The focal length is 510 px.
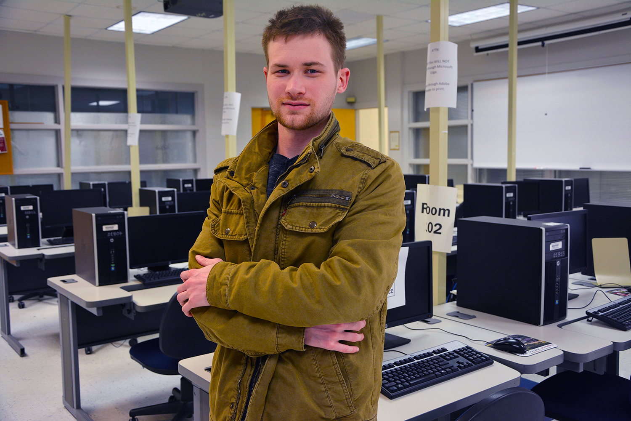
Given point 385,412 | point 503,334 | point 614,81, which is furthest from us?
point 614,81

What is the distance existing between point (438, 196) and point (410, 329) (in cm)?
63

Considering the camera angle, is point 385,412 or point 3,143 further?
point 3,143

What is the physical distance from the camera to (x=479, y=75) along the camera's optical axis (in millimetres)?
8156

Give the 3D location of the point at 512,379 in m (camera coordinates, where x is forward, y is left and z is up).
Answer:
(1.75, -0.68, -0.58)

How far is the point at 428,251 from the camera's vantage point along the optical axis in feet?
7.29

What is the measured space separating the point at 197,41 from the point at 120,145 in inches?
83.2

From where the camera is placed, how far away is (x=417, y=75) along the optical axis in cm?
903

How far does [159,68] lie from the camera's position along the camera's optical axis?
8.55 m

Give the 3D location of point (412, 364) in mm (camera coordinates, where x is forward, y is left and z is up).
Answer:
(1804, -344, -547)

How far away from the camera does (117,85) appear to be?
8.16 meters

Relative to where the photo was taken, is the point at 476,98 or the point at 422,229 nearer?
the point at 422,229

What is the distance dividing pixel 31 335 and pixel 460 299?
144 inches

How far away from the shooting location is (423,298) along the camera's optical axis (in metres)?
2.24

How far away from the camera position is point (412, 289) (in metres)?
2.20

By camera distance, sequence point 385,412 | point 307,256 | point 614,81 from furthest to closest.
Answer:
1. point 614,81
2. point 385,412
3. point 307,256

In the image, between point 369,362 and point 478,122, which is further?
point 478,122

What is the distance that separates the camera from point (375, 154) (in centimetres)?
117

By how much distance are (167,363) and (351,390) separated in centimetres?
187

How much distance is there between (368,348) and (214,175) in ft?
2.08

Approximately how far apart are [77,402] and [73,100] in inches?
247

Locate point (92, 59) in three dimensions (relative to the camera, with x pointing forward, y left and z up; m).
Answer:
(7.92, 3.47, 2.35)

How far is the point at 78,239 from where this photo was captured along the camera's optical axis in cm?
325
